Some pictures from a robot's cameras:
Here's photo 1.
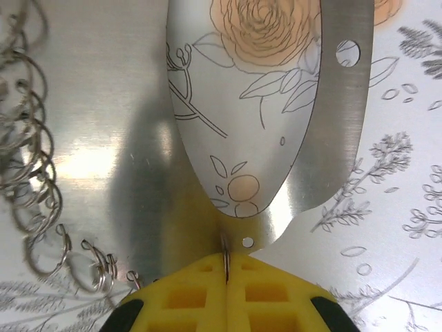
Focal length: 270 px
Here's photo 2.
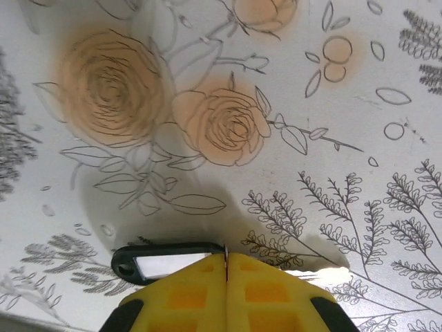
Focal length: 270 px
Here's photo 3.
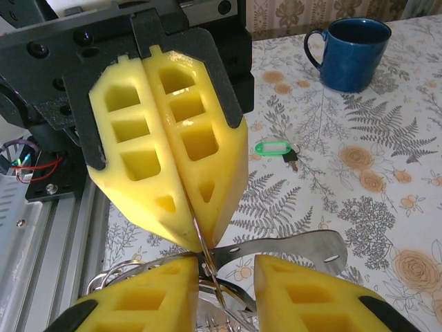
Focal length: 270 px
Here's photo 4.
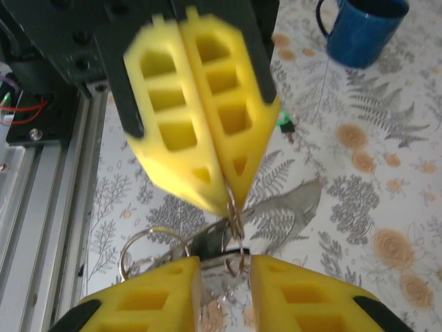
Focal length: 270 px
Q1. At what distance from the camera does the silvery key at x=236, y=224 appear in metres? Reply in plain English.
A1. The camera is separated from the silvery key at x=236, y=224 by 0.09 metres.

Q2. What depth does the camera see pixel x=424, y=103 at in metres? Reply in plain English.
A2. The depth of pixel x=424, y=103 is 0.39 metres.

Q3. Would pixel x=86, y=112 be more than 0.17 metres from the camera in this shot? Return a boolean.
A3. true

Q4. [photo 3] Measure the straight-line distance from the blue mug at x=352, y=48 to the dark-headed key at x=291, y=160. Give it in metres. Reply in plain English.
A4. As the crow flies, the blue mug at x=352, y=48 to the dark-headed key at x=291, y=160 is 0.18 metres.

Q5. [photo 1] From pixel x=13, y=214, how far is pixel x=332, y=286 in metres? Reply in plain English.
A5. The segment joining pixel x=13, y=214 and pixel x=332, y=286 has a length of 0.13 metres.

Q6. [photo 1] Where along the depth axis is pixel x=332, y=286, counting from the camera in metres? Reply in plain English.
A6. Seen from the camera, pixel x=332, y=286 lies at a depth of 0.12 metres.

